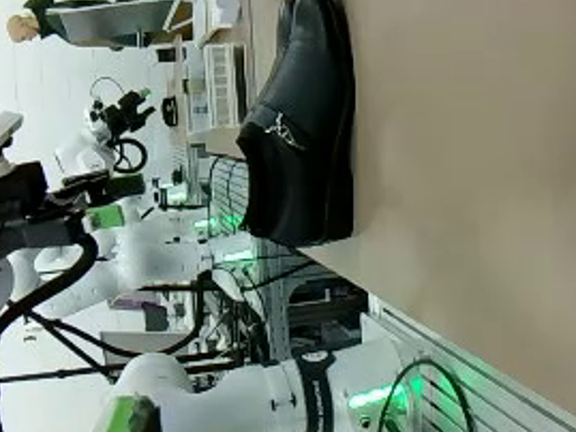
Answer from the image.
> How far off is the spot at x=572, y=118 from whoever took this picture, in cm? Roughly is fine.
From the lens, the spot at x=572, y=118 is about 39 cm away.
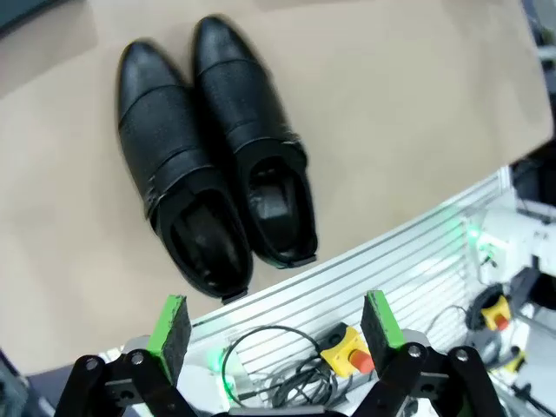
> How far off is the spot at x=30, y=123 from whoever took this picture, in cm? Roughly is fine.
From the lens, the spot at x=30, y=123 is about 26 cm away.
